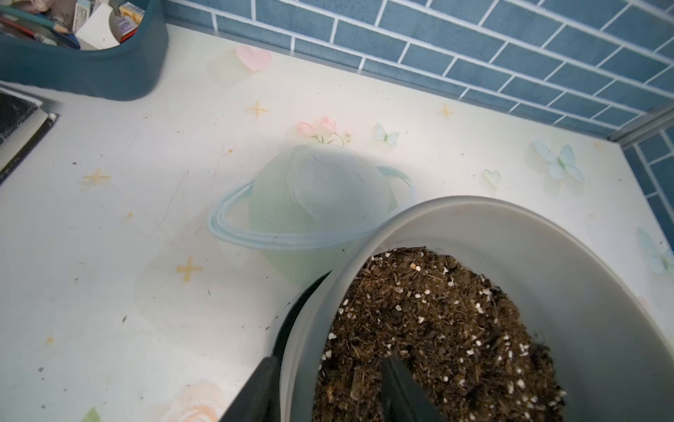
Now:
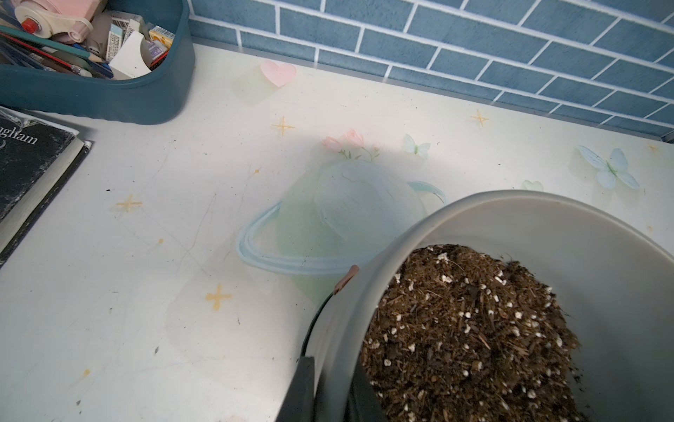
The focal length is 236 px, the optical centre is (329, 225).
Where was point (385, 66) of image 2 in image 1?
[359, 58]
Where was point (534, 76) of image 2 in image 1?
[494, 74]
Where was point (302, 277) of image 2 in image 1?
[273, 251]
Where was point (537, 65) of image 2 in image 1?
[497, 65]
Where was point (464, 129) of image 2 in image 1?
[432, 120]
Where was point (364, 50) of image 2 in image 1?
[339, 41]
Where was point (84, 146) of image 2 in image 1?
[48, 118]
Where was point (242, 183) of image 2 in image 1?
[215, 161]
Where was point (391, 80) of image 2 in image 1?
[365, 72]
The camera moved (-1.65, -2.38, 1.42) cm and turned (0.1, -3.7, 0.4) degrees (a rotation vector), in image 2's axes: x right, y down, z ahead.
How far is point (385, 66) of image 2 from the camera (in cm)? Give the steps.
Same point in image 1: (359, 58)
Lens distortion: small, but non-square pixels can throw off triangulation
Estimated depth ≈ 40.2 cm
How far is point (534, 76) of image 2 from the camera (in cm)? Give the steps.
Same point in image 1: (494, 74)
Lens distortion: small, but non-square pixels can throw off triangulation
Estimated depth ≈ 40.6 cm
